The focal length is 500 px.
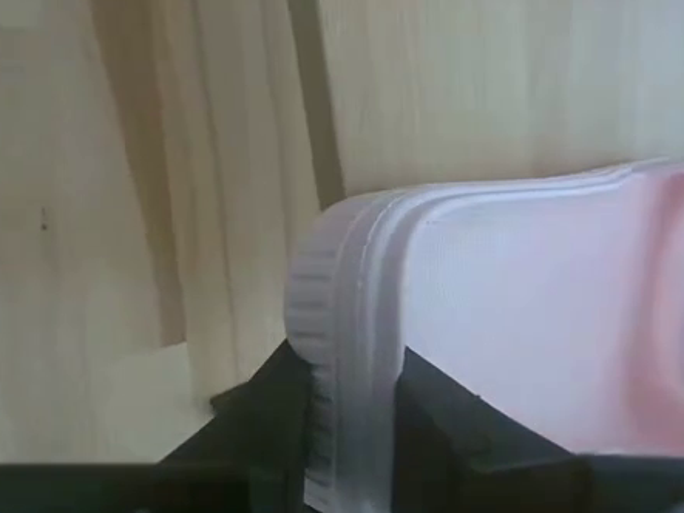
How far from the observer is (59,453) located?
0.224 meters

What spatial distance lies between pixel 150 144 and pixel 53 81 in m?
0.047

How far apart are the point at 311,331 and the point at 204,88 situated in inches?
7.44

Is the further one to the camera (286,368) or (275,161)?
(275,161)

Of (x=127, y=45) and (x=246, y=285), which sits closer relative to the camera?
(x=127, y=45)

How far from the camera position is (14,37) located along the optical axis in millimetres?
193

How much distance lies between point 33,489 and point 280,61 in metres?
0.259

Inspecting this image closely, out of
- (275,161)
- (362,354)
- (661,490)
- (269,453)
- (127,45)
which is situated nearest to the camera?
(661,490)

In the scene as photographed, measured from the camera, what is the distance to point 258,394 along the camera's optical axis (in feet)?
0.247

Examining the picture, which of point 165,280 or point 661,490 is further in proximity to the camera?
point 165,280

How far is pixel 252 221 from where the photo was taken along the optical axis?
267 millimetres

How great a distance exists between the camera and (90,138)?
0.214 meters

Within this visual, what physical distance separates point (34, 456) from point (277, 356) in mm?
193

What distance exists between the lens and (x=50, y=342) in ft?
0.707

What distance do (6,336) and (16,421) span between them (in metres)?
0.040

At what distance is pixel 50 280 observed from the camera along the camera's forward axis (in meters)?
0.212

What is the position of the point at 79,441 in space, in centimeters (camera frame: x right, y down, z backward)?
(-12.5, 8.8, -22.9)

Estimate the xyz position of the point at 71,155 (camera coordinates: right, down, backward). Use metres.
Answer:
(-0.118, -0.044, -0.211)

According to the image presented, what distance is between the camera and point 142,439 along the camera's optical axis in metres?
0.247

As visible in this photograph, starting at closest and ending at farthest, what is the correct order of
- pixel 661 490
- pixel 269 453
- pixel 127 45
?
pixel 661 490
pixel 269 453
pixel 127 45

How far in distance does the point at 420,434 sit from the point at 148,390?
206 mm

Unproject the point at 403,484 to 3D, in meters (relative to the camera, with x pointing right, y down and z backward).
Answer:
(0.010, 0.038, -0.084)

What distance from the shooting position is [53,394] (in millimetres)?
219
